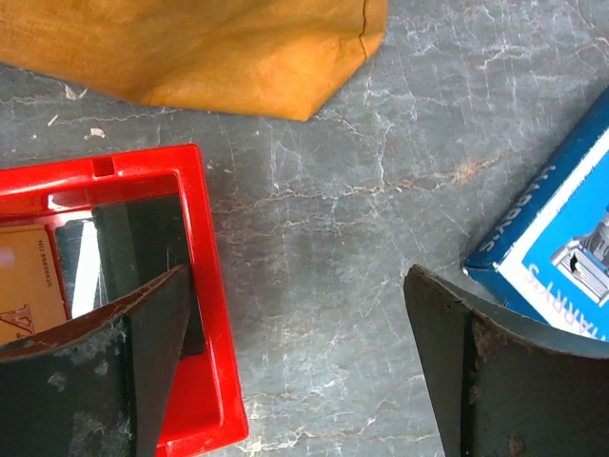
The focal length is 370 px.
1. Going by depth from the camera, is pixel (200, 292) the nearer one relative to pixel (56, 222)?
Yes.
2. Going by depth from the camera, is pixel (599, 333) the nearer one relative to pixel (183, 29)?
No.
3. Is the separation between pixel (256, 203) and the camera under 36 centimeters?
Yes.
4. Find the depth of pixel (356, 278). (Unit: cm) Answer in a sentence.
The camera is 23.8 centimeters from pixel (356, 278).
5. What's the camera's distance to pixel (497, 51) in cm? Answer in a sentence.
The depth is 25.5 centimeters.
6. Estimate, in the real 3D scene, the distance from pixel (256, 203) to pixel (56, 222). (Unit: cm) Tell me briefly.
Roughly 10.9 centimeters in a straight line.
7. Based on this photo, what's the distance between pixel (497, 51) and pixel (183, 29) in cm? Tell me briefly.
21.5 centimeters or so.
